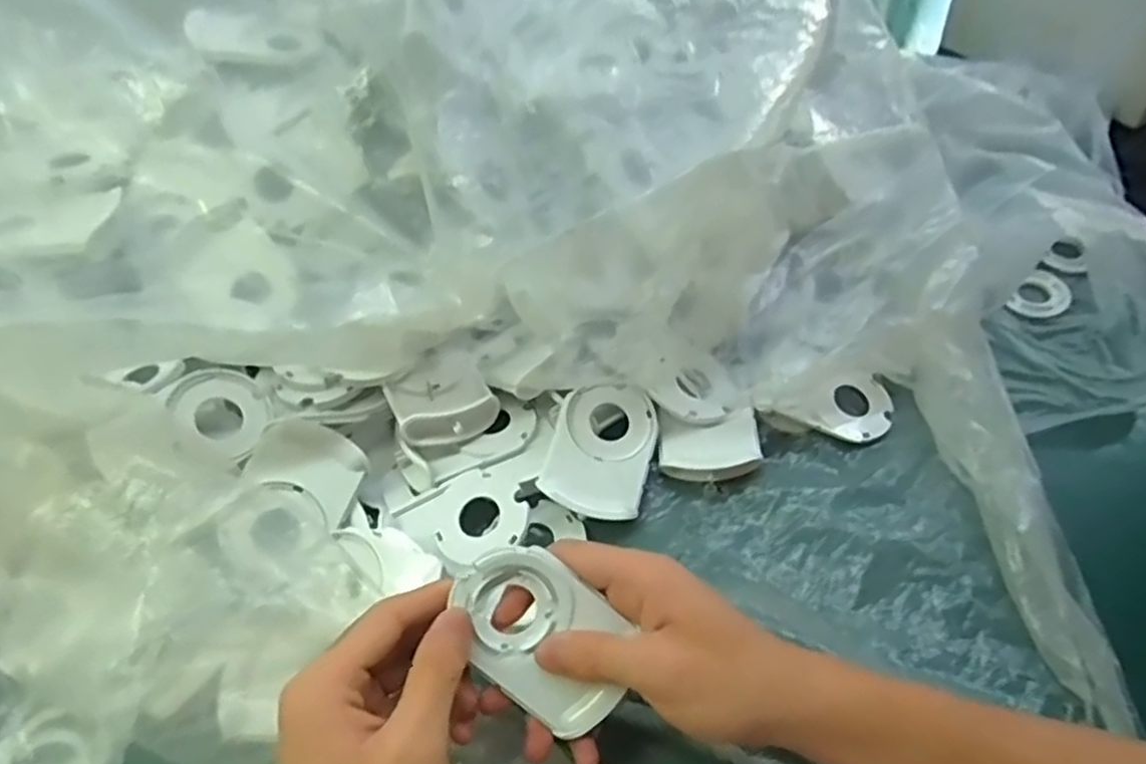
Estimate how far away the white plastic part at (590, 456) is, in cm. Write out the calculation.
Edge pixels: (624, 386), (589, 518)
True span ≈ 7.8 cm
Span in the image = √((624 - 589)² + (518 - 386)²) = 137 px
Focal length ≈ 730 px
Distance = focal length × true span / span in the image = 730 × 7.8 / 137 = 41.6 cm
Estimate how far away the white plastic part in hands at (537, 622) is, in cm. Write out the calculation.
Edge pixels: (463, 572), (618, 705)
True span ≈ 8.7 cm
Span in the image = √((618 - 463)² + (705 - 572)²) = 204 px
Distance = focal length × true span / span in the image = 730 × 8.7 / 204 = 31.1 cm
